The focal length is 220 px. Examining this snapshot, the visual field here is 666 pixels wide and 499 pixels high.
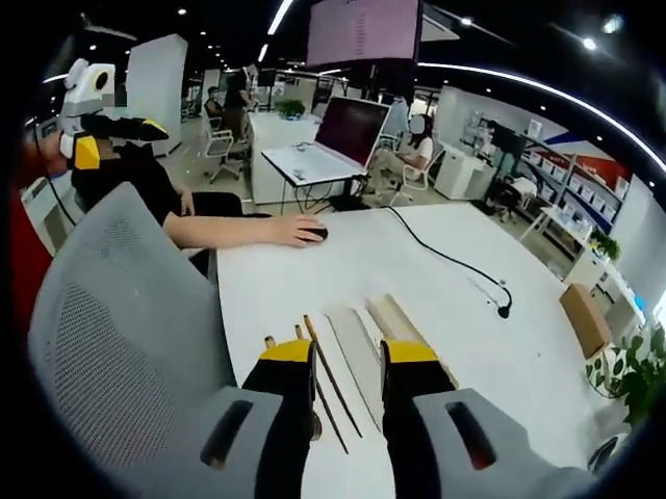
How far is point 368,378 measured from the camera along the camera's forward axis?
29.8 centimetres

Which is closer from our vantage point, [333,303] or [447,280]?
[333,303]

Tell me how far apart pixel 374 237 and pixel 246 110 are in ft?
13.648

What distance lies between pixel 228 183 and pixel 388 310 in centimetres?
266.8

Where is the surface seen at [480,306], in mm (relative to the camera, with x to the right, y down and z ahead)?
(342, 160, 461)

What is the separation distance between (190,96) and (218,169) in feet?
11.641

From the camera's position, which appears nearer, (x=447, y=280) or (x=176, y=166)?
(x=447, y=280)

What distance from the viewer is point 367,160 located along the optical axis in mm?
680

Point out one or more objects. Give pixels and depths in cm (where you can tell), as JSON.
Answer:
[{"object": "spoon", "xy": [271, 341]}, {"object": "lid", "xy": [357, 349], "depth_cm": 34.0}, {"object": "case", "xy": [401, 325], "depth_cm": 37.6}, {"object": "chopsticks", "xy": [335, 386], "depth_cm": 28.2}]

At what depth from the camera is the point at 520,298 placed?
1.640 ft

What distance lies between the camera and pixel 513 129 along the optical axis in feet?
12.877

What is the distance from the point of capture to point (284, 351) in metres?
0.089

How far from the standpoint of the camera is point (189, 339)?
25.9 centimetres

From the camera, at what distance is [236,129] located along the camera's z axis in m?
3.399

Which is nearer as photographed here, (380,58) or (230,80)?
(380,58)

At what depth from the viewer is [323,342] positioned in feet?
1.124

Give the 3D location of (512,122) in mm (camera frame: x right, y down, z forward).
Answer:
(4455, -3189, 3872)

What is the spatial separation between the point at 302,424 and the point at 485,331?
50.6 cm
